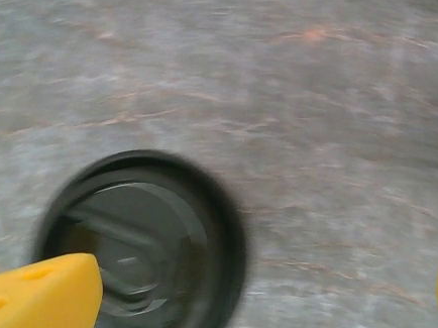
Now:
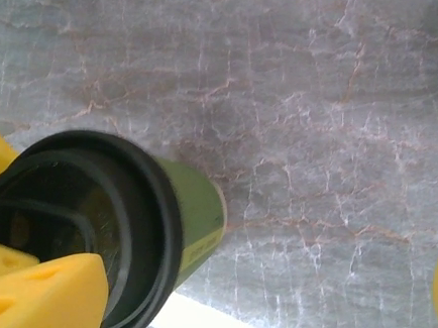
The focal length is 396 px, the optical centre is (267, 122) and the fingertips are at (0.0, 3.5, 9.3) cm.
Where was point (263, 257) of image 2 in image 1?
[276, 299]
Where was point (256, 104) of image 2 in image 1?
[291, 148]
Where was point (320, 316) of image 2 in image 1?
out of view
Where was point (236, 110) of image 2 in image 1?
[270, 150]
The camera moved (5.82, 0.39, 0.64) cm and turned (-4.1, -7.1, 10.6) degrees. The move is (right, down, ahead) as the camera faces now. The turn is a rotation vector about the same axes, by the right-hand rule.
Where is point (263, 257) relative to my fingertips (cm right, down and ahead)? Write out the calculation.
Match in image 1: (276, 299)
Lens distortion: small
Corrected for the turn = (276, 299) rotated by (4.1, 7.1, -10.6) degrees = (354, 259)
Parallax in x = 354 - 263 = 91 px
Pixels from centre = 354 - 267 = 87 px
Depth = (focal length · move right - pixels from centre · move ahead) / parallax = (396 · 5.82 - 87 · 0.64) / 91 = (2304.72 - 55.68) / 91 = 2249.04 / 91 = 24.7 cm
Right of the camera = (x - centre x) · depth / focal length = (263 - 267) · 24.7 / 396 = -0.2 cm
Down from the camera = (y - centre y) · depth / focal length = (257 - 122) · 24.7 / 396 = 8.4 cm
Offset = (right, down, depth) - fingertips = (-0.2, 8.4, 24.7) - (0.0, 3.5, 9.3) = (-0.2, 4.9, 15.4) cm
Would the fingertips close on that exact spot? no
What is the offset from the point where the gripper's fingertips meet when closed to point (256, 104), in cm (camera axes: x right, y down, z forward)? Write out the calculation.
Match in image 1: (291, 148)
Lens distortion: small
Corrected for the turn = (291, 148) rotated by (4.1, 7.1, -10.6) degrees = (342, 110)
Parallax in x = 342 - 256 = 86 px
Pixels from centre = 342 - 267 = 75 px
Depth = (focal length · move right - pixels from centre · move ahead) / parallax = (396 · 5.82 - 75 · 0.64) / 86 = (2304.72 - 48) / 86 = 2256.72 / 86 = 26.2 cm
Right of the camera = (x - centre x) · depth / focal length = (256 - 267) · 26.2 / 396 = -0.7 cm
Down from the camera = (y - centre y) · depth / focal length = (104 - 122) · 26.2 / 396 = -1.2 cm
Offset = (right, down, depth) - fingertips = (-0.7, -1.2, 26.2) - (0.0, 3.5, 9.3) = (-0.7, -4.7, 16.9) cm
Would the fingertips close on that exact spot? no
